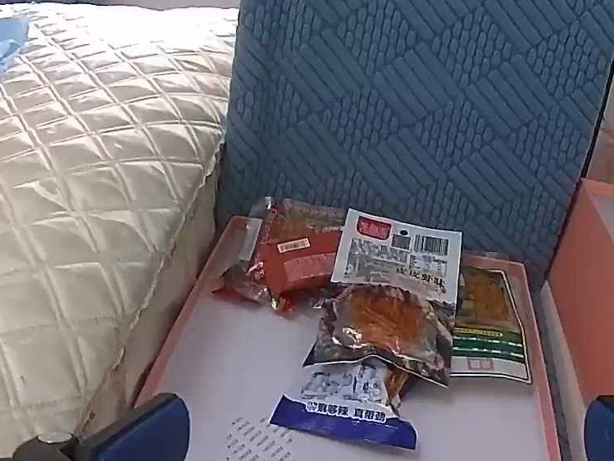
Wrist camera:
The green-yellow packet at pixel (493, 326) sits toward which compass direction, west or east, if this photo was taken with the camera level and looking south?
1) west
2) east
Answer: 1
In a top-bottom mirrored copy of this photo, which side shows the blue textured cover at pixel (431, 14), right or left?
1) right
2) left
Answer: 1
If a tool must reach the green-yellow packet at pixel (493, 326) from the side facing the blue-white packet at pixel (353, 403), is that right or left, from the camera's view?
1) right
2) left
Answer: 2
